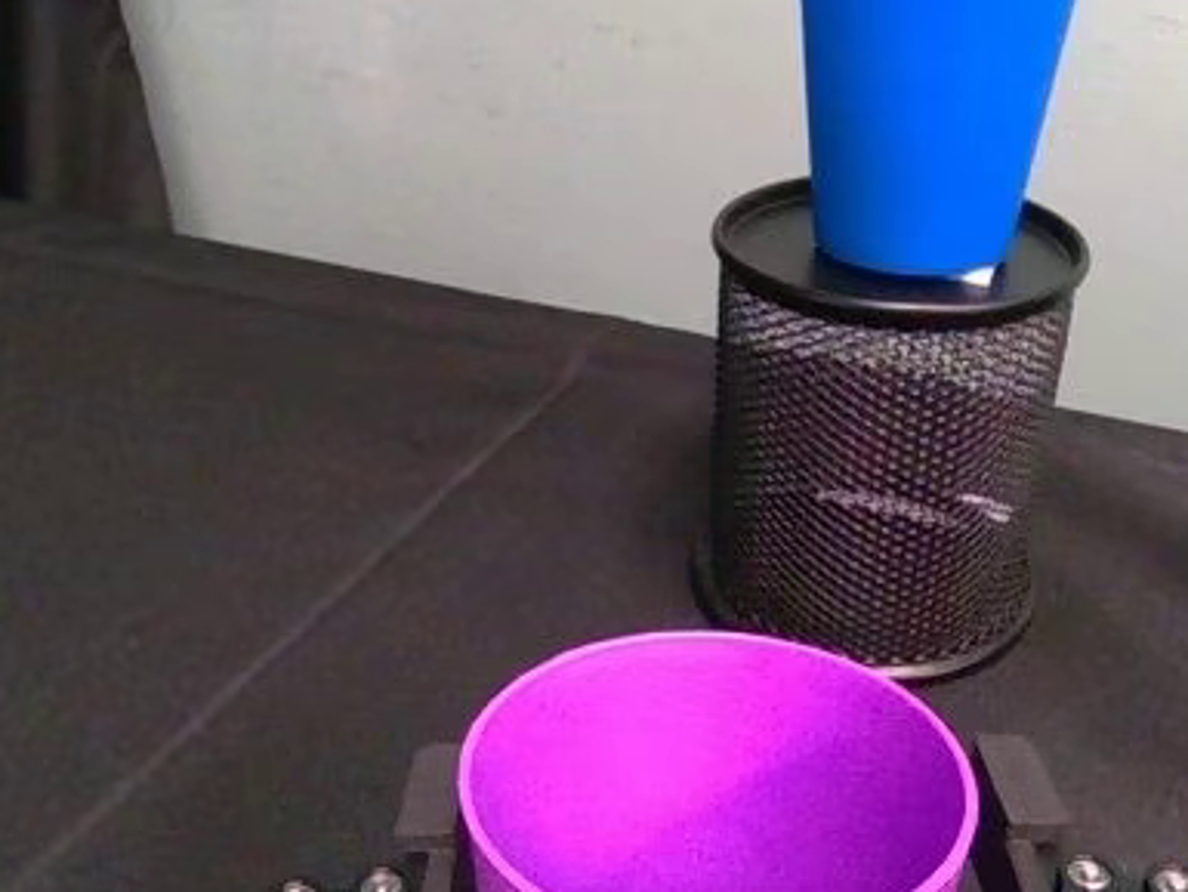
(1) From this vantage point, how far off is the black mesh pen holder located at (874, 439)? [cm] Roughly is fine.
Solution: 26 centimetres
